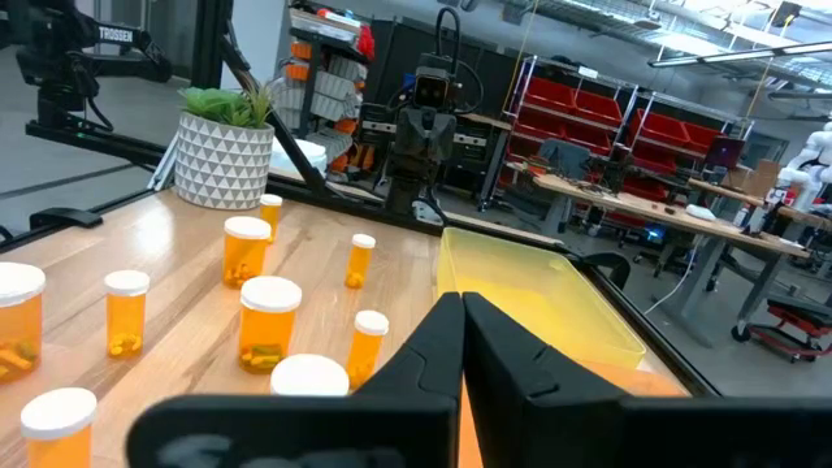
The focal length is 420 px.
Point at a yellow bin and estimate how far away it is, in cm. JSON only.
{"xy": [524, 277], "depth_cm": 63.0}
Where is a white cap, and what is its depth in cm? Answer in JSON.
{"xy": [59, 414], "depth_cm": 19.0}
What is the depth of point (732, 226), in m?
2.73
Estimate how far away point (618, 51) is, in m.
4.64
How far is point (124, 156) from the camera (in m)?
0.72
